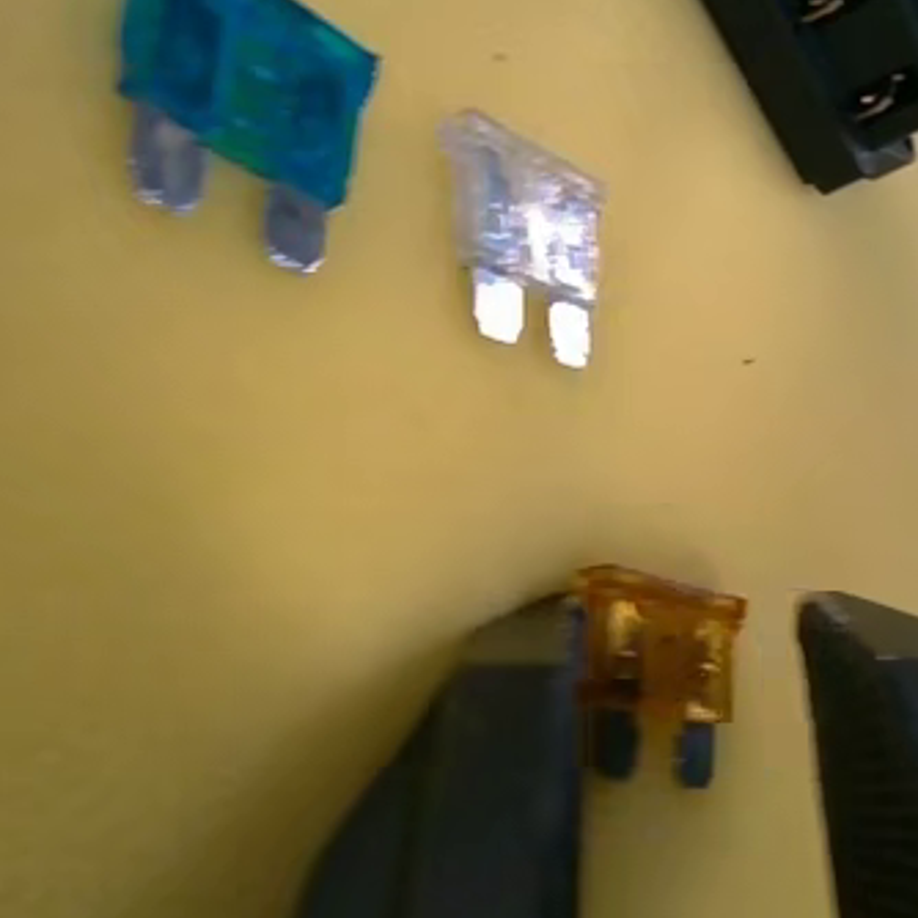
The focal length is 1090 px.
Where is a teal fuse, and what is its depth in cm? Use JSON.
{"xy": [237, 72], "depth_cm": 7.7}
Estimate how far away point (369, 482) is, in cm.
8.2
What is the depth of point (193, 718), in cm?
6.7
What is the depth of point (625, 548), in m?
0.10
